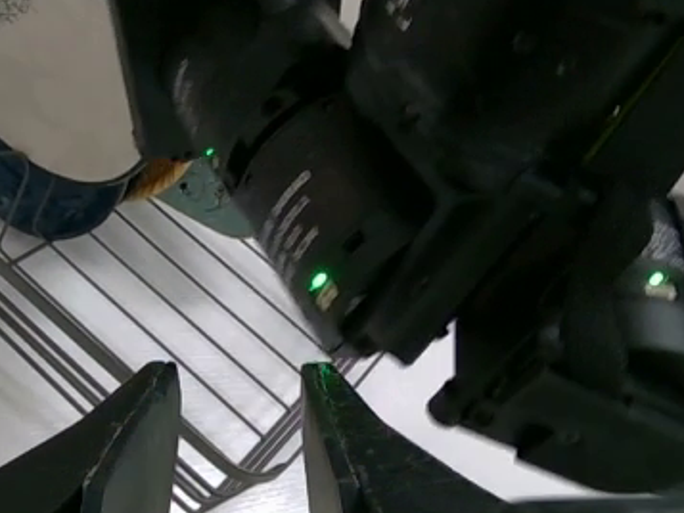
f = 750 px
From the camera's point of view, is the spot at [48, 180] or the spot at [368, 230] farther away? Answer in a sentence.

The spot at [48, 180] is further.

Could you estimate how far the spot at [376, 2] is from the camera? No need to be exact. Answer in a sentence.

The depth is 0.16 m.

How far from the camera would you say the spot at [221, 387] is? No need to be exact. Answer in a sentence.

I'd say 0.48 m.

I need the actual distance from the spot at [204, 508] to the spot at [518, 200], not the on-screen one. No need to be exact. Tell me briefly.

Roughly 0.32 m in a straight line.

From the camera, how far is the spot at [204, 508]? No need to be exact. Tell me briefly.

0.42 m.

